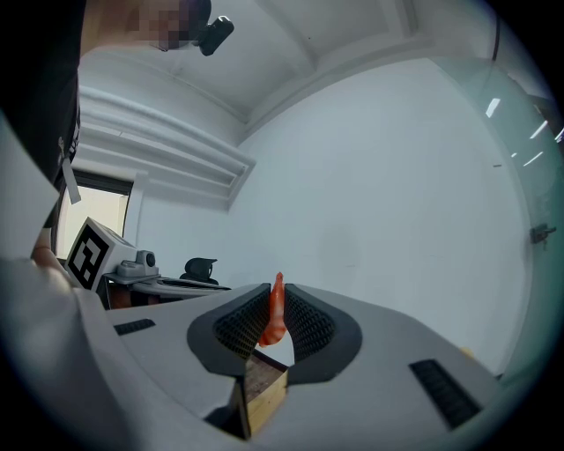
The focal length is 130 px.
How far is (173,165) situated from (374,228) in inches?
70.66

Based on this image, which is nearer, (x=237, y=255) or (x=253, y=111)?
(x=237, y=255)

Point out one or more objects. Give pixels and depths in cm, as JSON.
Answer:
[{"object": "shrimp", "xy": [274, 317], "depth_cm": 9.5}]

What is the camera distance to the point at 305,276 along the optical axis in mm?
811

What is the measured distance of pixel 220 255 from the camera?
135.7cm

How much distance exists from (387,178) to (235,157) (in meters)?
1.272

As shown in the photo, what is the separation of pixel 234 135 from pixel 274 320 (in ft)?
7.212

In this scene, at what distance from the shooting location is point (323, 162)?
827 millimetres

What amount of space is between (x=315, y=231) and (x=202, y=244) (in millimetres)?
1116

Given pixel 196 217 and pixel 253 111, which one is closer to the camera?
pixel 196 217

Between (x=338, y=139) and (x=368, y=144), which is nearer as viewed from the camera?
(x=368, y=144)

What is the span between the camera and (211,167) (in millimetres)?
1355

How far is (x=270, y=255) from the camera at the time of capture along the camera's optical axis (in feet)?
3.340

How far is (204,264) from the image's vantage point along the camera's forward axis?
0.864 m

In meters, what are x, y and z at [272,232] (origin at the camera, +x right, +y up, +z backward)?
(-0.069, -0.075, -1.034)

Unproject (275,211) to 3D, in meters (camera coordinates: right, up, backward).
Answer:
(-0.049, 0.085, -1.043)

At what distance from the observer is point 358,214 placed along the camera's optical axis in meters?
0.664

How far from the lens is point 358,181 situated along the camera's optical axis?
0.679 metres
